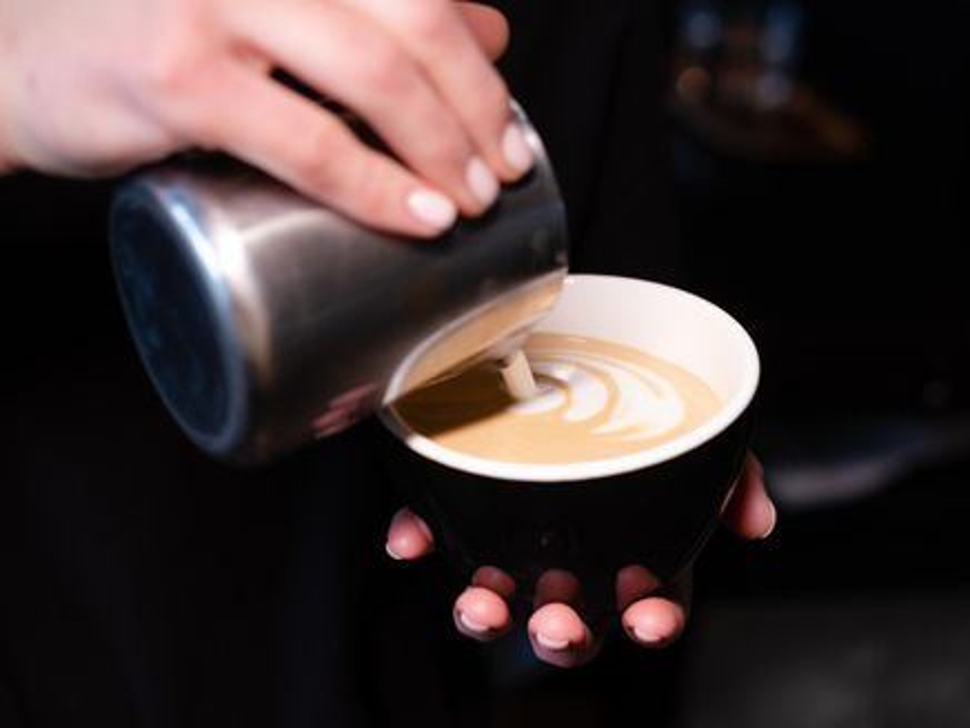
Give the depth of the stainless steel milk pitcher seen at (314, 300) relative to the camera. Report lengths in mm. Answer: 437 millimeters
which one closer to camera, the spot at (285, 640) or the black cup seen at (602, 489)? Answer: the black cup seen at (602, 489)
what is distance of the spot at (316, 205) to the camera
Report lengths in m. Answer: 0.439 meters
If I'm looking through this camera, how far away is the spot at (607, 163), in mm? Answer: 724 millimeters
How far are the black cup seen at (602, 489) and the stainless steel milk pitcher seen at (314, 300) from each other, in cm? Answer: 10.6 centimeters
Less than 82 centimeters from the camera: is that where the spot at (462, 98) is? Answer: yes
